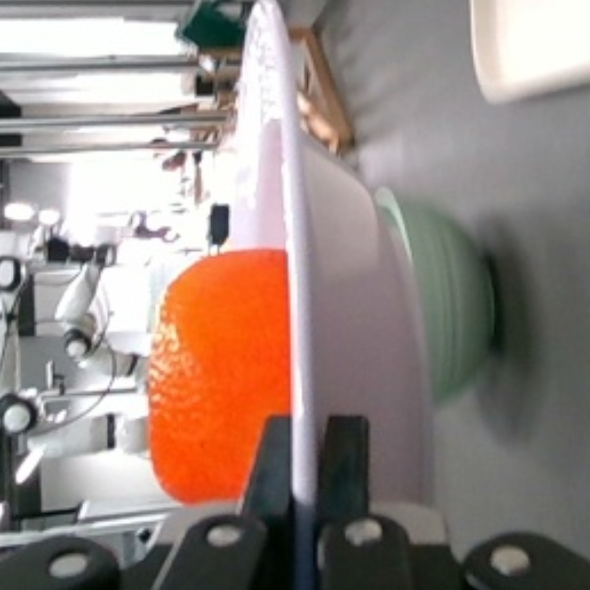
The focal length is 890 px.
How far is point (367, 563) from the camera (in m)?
0.111
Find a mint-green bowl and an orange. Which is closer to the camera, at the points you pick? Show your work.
Mint-green bowl: at (449, 268), depth ≈ 49.1 cm
Orange: at (220, 348), depth ≈ 19.9 cm
Comparison: 19.9 < 49.1
Closer to the camera: orange
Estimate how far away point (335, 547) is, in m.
0.115
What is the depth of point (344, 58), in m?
0.957
